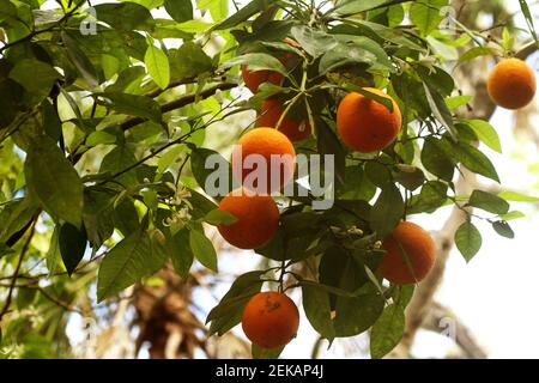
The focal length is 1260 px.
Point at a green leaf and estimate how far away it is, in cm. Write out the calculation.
Pixel: (54, 181)
Edge pixels: (35, 143), (78, 226)
Size in the image = √((78 − 35)² + (226 − 143)²) = 93 px
Actual size ≈ 10.0 cm
Distance = focal length × actual size / size in the image = 1260 × 10.0 / 93 = 135.5 cm
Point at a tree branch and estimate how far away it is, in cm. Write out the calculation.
Pixel: (181, 103)
Edge pixels: (120, 126), (235, 83)
Size in the image = √((235 − 120)² + (126 − 83)²) = 123 px
Actual size ≈ 17.1 cm
Distance = focal length × actual size / size in the image = 1260 × 17.1 / 123 = 175.2 cm
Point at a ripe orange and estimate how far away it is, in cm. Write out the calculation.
Pixel: (367, 122)
Edge pixels: (337, 110), (398, 133)
Size in the image = √((398 − 337)² + (133 − 110)²) = 65 px
Actual size ≈ 7.1 cm
Distance = focal length × actual size / size in the image = 1260 × 7.1 / 65 = 137.6 cm
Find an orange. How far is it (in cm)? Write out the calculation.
Pixel: (264, 159)
Edge pixels: (262, 192), (265, 128)
Size in the image = √((265 − 262)² + (192 − 128)²) = 64 px
Actual size ≈ 6.8 cm
Distance = focal length × actual size / size in the image = 1260 × 6.8 / 64 = 133.9 cm
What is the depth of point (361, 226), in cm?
153.1
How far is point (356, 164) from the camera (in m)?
1.60
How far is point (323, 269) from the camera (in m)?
1.50
